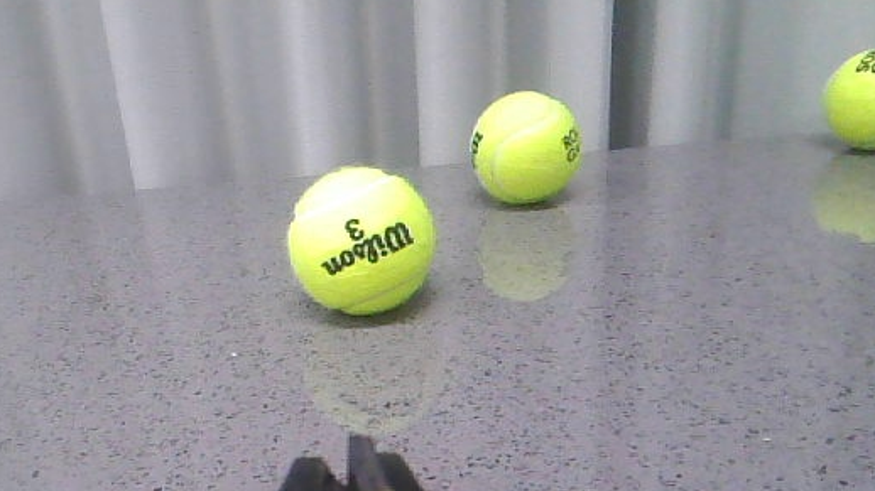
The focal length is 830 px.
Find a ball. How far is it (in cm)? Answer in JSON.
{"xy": [362, 237], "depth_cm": 35.9}
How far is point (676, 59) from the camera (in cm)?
62.1
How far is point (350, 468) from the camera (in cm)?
10.9
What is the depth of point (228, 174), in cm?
69.1
